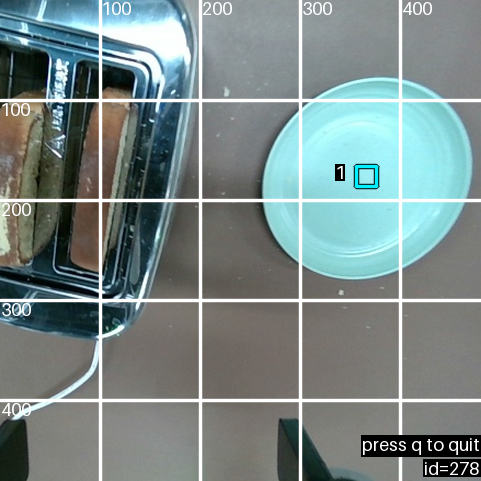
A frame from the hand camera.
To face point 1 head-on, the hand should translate 20 cm right and 13 cm up.
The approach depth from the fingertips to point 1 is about 28 cm.
